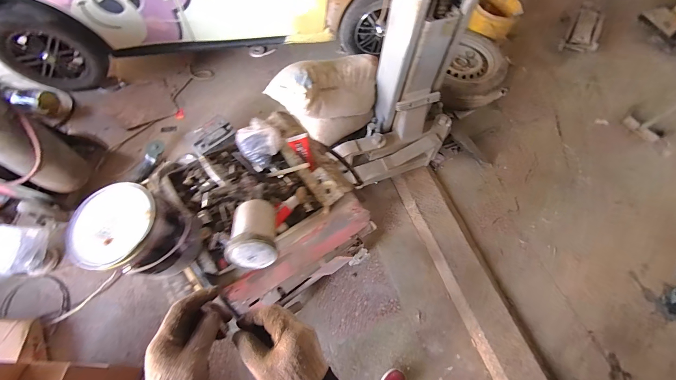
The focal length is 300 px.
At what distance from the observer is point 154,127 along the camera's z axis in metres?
1.937

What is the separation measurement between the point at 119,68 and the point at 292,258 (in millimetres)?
2064

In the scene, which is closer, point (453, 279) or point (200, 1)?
point (453, 279)

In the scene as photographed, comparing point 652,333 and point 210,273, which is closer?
point 210,273

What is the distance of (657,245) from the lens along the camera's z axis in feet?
5.425

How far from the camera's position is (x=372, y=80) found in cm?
157.9

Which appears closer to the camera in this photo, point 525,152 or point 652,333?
point 652,333

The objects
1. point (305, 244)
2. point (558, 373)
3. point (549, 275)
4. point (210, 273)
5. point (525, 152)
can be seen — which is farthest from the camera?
point (525, 152)

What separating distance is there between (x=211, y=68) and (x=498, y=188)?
2018 millimetres

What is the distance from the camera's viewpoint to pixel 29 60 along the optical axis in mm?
1882

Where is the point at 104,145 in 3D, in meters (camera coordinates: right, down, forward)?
(-1.373, -0.259, 1.789)

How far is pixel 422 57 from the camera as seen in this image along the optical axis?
52.05 inches

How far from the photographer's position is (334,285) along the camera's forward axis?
152.8 centimetres

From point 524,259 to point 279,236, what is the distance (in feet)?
4.794

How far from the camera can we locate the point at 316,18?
1895mm

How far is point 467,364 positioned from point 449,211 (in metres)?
0.737

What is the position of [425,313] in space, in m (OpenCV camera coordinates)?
(0.432, 0.606, 1.495)

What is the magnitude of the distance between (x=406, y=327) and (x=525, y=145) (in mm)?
1383

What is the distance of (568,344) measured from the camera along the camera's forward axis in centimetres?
143.5

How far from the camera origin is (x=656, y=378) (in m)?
1.363

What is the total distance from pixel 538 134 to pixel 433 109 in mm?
837

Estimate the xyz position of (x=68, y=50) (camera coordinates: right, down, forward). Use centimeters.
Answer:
(-163.0, -84.8, 184.2)

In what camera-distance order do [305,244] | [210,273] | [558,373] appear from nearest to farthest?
[210,273], [305,244], [558,373]
